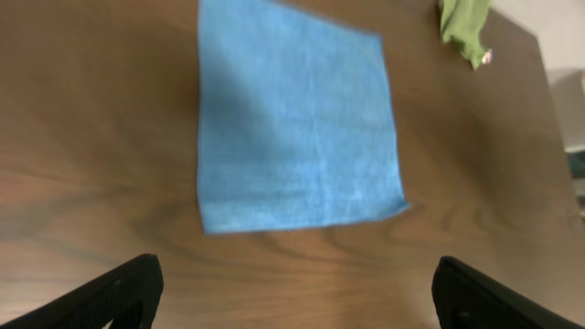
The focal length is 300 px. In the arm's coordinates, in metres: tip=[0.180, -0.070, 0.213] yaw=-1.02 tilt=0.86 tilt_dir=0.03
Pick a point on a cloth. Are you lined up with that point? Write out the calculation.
Cloth: at (297, 164)
Going straight down, the gripper lands at: (176, 251)
Error right in the image: about 0.133 m
Error up in the image: about 0.105 m
Image right, in the arm's axes = (cos(yaw), sin(yaw)) = (cos(-1.02), sin(-1.02)) = (0.523, -0.852)
Image up, in the arm's axes = (-sin(yaw), cos(yaw)) = (0.852, 0.523)
Move = error right * image right + error up * image up = 0.133 * (0.523, -0.852) + 0.105 * (0.852, 0.523) = (0.159, -0.058) m
Goal = tip + move = (0.180, -0.070) + (0.159, -0.058) = (0.339, -0.128) m
Distance to move = sqrt(0.159^2 + (-0.058)^2) = 0.169 m
Lined up (within 0.02 m)? 0.169 >= 0.02, so no
